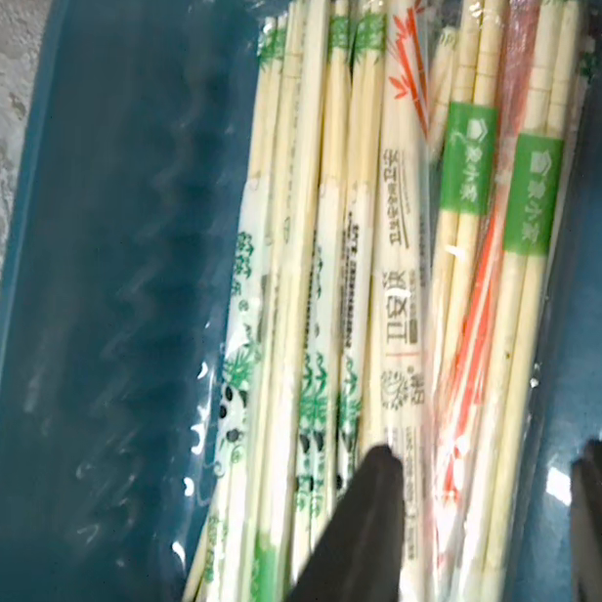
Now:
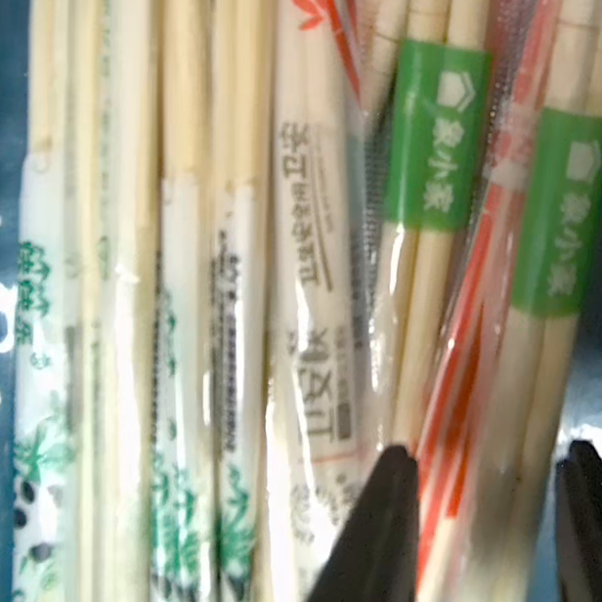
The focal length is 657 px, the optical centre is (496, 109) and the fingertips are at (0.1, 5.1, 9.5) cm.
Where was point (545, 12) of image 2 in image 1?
[522, 83]
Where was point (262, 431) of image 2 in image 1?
[367, 335]
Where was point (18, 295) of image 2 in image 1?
[234, 265]
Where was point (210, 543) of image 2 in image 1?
[333, 411]
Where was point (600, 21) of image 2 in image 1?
[550, 87]
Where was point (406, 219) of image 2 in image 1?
[451, 206]
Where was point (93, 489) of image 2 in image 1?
[268, 380]
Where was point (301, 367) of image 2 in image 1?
[389, 295]
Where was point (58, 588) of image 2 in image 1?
[241, 460]
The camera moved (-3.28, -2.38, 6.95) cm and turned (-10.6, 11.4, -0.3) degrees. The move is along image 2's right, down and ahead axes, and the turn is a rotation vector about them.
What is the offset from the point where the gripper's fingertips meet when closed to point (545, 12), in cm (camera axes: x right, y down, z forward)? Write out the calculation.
Same point in image 1: (522, 83)
Lens distortion: small
Without the rotation = (522, 83) rotated by (10.6, -11.4, 0.3) degrees = (389, -43)
Shift in x = 389 − 545 = -156 px
Pixels from centre = 389 − 496 = -107 px
Depth = (focal length × move right − pixels from centre × move ahead) ÷ shift = (657 × (-3.28) − (-107) × 6.95) ÷ (-156) = (-2154.96 − (-743.65)) ÷ (-156) = -1411.31 ÷ (-156) = 9.0 cm
Right of the camera = (x − centre x) × depth ÷ focal length = (545 − 496) × 9.0 ÷ 657 = 0.7 cm
Down from the camera = (y − centre y) × depth ÷ focal length = (12 − 109) × 9.0 ÷ 657 = -1.3 cm
From the fingertips = (right, down, depth) − fingertips = (0.7, -1.3, 9.0) − (0.1, 5.1, 9.5) = (0.6, -6.4, -0.5) cm
Would the fingertips close on that exact spot? no
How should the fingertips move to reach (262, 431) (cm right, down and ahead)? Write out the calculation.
Same point in image 1: (367, 335)
Lens distortion: small
Without the rotation = (367, 335) rotated by (10.6, -11.4, 0.3) degrees = (232, 214)
Shift in y = 214 − 431 = -217 px
Pixels from centre = 214 − 109 = 105 px
Depth = (focal length × move down − pixels from centre × move ahead) ÷ shift = (657 × (-2.38) − 105 × 6.95) ÷ (-217) = (-1563.66 − 729.75) ÷ (-217) = -2293.41 ÷ (-217) = 10.6 cm
Right of the camera ≈ -3.8 cm
Down from the camera ≈ 4.8 cm
From the fingertips = (right, down, depth) − fingertips = (-3.8, 4.8, 10.6) − (0.1, 5.1, 9.5) = (-3.9, -0.3, 1.1) cm
Would the fingertips close on that exact spot? maybe
